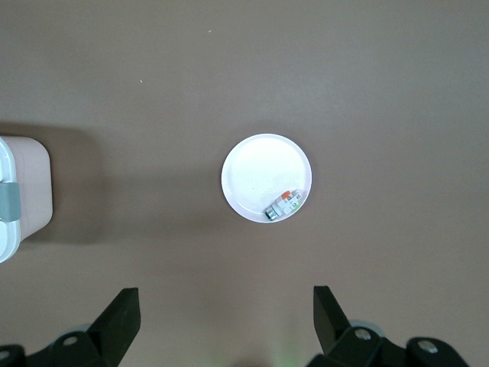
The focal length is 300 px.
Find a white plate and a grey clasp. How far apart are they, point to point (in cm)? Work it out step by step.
White plate: at (256, 172), depth ≈ 61.5 cm
Grey clasp: at (6, 200), depth ≈ 47.7 cm
Gap across the image ≈ 41.5 cm
Depth gap = 61.5 - 47.7 = 13.8 cm
Straight-line distance = √(gap across the image² + depth gap²) = √(41.5² + 13.8²) = 43.7 cm
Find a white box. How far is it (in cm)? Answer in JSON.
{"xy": [24, 191], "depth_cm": 51.7}
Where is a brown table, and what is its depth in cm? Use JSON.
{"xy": [153, 92], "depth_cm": 59.5}
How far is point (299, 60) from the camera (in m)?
0.580
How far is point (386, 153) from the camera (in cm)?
61.0
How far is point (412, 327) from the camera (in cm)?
67.9
